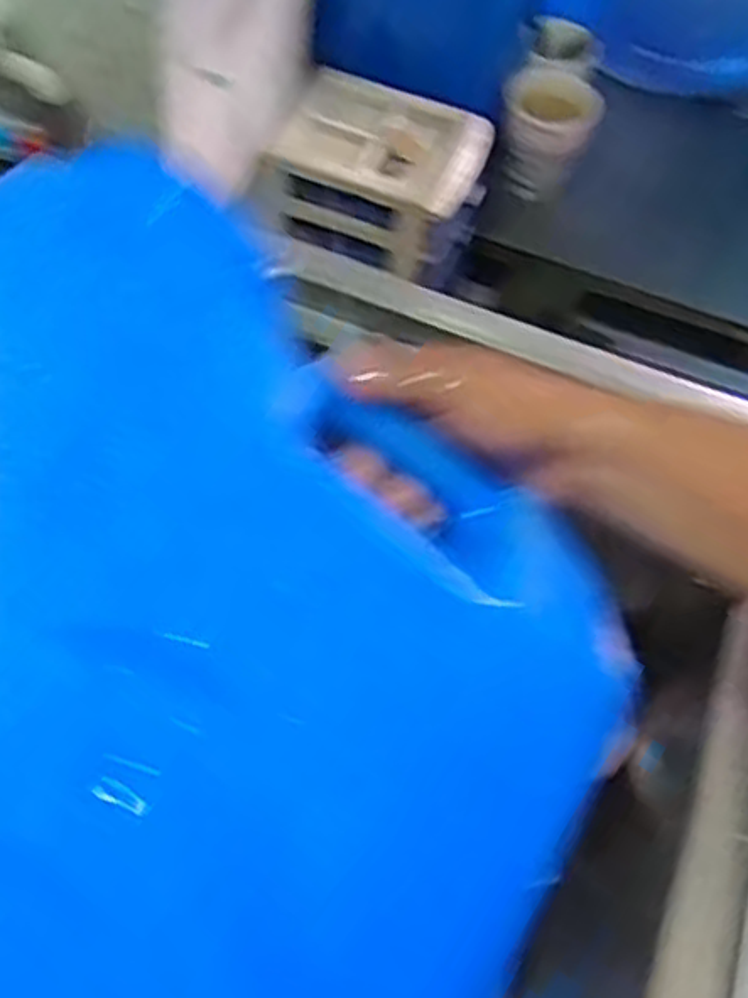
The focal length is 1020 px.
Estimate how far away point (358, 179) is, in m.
0.870
